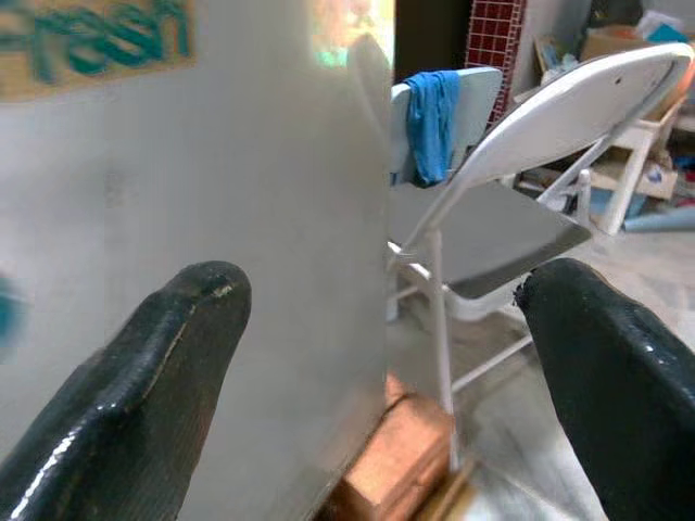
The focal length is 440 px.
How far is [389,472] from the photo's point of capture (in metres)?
0.664

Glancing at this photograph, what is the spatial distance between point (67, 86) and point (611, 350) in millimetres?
220

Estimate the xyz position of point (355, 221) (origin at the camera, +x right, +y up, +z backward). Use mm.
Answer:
(9, 33, -440)

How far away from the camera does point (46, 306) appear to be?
0.694 feet

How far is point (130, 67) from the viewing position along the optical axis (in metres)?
0.207

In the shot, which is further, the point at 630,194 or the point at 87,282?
the point at 630,194

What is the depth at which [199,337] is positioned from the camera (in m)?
0.074

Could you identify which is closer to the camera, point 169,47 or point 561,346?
point 561,346

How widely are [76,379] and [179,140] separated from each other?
8.11 inches

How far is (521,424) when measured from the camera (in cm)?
90.1

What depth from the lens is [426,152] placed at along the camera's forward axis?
0.899 meters

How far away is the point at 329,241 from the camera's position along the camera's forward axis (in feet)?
1.333

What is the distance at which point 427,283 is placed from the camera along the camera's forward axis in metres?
0.689

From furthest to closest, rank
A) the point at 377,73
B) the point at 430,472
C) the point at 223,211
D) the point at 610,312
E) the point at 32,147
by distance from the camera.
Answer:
the point at 430,472
the point at 377,73
the point at 223,211
the point at 32,147
the point at 610,312

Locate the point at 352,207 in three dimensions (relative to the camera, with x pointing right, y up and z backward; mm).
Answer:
(5, 46, -426)

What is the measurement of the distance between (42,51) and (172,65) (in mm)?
60

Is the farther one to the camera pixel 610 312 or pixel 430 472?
pixel 430 472

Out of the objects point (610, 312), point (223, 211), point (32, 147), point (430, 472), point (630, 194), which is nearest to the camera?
point (610, 312)

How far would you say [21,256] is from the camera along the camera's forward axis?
0.196 m

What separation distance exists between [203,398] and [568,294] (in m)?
0.072

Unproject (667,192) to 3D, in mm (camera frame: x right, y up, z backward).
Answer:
(1003, 194, -1353)

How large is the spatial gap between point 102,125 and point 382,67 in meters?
0.269

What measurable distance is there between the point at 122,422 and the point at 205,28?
232 millimetres
